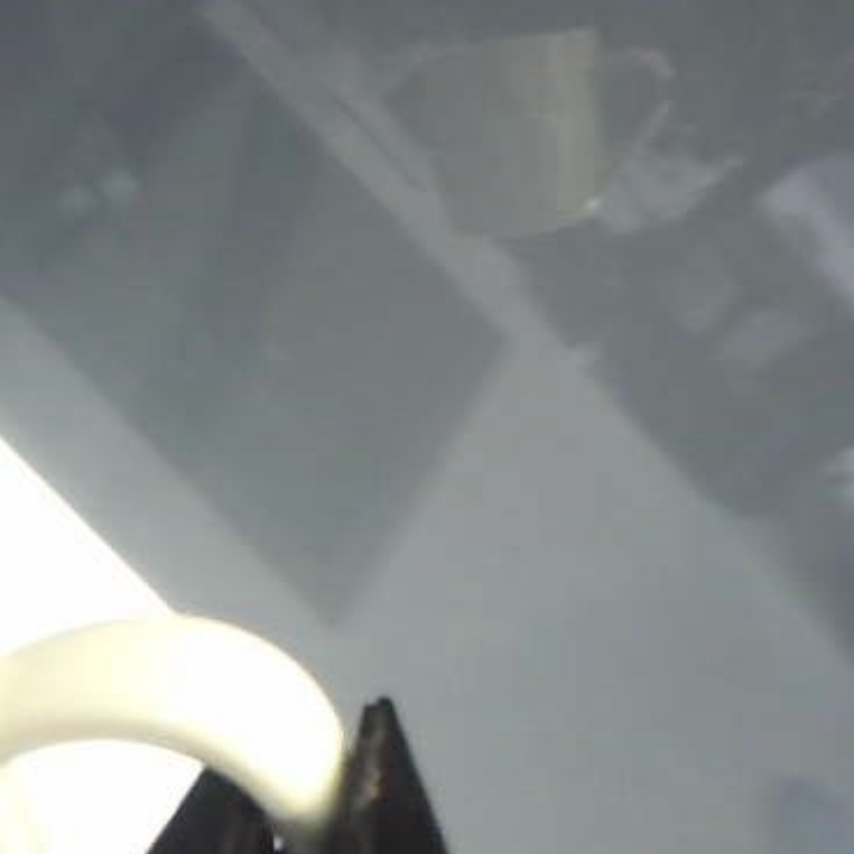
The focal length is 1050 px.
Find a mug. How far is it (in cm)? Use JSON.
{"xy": [509, 110], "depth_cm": 29.5}
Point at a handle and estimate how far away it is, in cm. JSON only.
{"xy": [200, 688], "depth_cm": 8.6}
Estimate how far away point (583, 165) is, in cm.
29.5
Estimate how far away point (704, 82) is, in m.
0.28
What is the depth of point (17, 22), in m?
0.32
